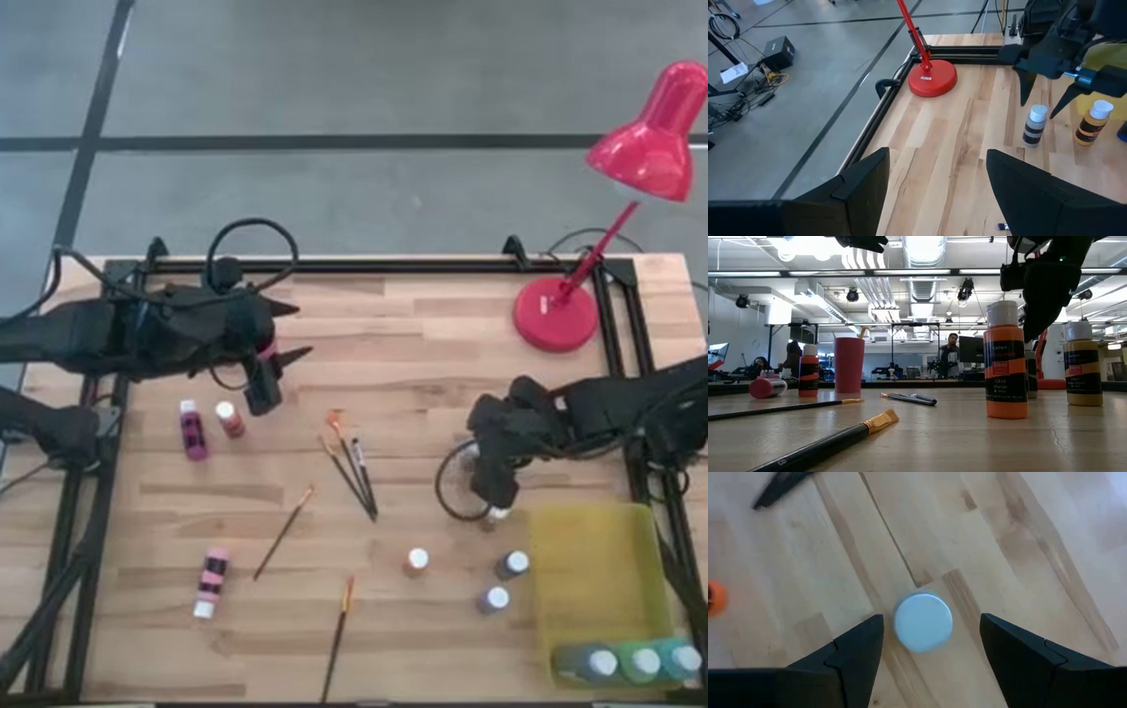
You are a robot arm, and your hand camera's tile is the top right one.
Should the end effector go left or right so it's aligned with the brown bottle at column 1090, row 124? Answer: right
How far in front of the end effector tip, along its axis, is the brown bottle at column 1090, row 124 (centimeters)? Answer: 25.7 centimeters
